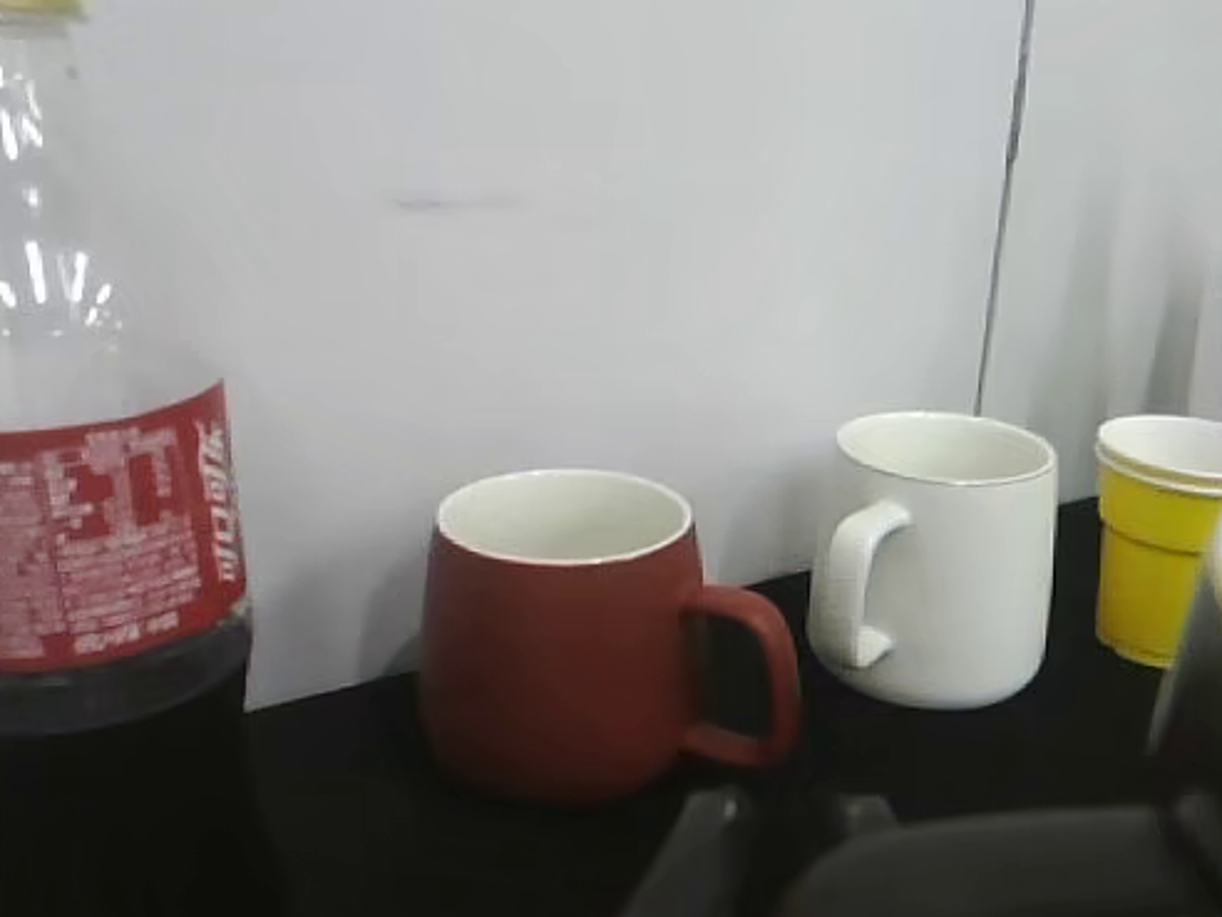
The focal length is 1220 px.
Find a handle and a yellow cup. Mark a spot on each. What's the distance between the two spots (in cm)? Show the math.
Handle: at (838, 632), depth ≈ 40.2 cm
Yellow cup: at (1173, 470), depth ≈ 44.2 cm
Difference across the image ≈ 13.5 cm
Depth difference = 44.2 − 40.2 = 4.0 cm
Distance = √(difference across the image² + depth difference²) = √(13.5² + 4.0²) = 14.1 cm
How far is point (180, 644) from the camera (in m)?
0.225
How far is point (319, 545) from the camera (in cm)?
39.5
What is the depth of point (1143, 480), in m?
0.448
